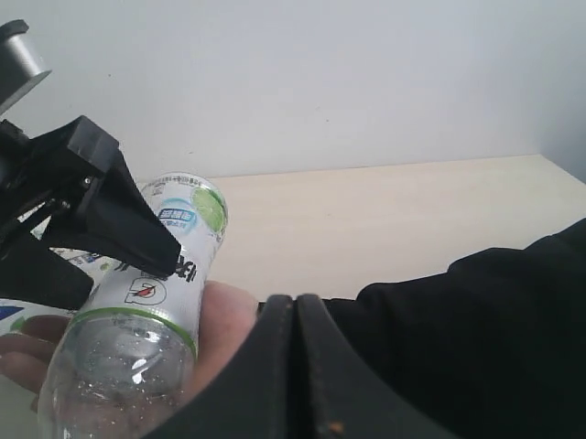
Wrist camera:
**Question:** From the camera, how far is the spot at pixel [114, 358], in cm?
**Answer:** 16.3 centimetres

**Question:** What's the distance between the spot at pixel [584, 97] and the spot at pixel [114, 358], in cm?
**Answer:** 70.0 centimetres

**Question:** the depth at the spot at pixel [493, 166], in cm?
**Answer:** 63.7 centimetres

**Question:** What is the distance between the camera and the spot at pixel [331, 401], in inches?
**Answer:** 2.8 inches

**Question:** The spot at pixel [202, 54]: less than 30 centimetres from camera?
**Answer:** nope

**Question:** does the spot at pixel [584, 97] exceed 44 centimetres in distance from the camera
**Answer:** yep

